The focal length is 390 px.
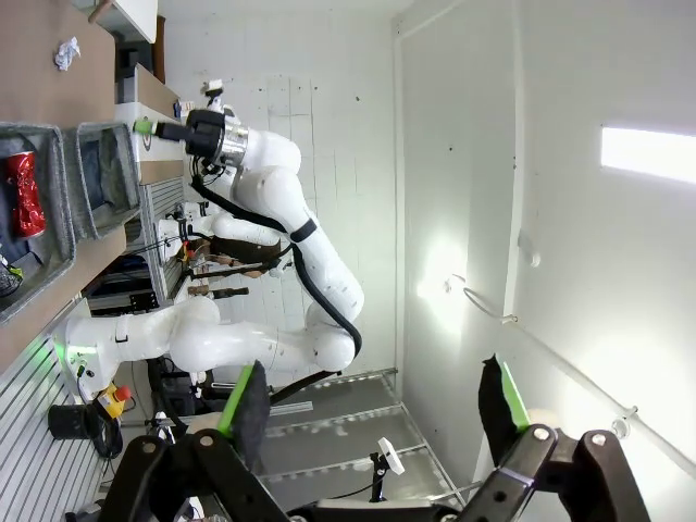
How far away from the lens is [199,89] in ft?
10.01

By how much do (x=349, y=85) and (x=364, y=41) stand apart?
475 mm

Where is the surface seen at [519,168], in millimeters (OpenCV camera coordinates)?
(1022, -614, 2236)

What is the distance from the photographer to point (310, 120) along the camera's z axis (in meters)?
3.42

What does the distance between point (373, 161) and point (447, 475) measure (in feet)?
10.42

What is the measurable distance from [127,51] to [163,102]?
1.27 metres

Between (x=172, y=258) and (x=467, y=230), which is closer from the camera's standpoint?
(x=172, y=258)

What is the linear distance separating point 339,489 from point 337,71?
146.98 inches

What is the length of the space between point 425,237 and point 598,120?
2105 mm

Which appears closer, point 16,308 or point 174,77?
point 16,308

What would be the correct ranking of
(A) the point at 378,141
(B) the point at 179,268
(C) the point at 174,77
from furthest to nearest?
1. (A) the point at 378,141
2. (C) the point at 174,77
3. (B) the point at 179,268

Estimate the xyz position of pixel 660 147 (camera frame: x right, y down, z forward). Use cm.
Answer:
(129.1, -50.6, 124.1)

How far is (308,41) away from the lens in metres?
3.19

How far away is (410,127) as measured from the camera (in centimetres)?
356.7

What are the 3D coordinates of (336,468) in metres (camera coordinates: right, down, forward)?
(-0.151, 1.798, 3.230)

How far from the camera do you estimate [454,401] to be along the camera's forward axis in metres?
3.32

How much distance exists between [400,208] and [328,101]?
4.198ft

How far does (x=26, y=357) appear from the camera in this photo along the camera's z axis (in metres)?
0.59

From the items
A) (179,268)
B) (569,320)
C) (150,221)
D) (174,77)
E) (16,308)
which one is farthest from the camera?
(174,77)

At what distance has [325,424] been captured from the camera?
3.71m

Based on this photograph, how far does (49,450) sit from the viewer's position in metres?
0.58

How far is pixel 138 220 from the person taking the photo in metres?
1.87

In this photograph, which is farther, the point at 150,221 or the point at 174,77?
the point at 174,77
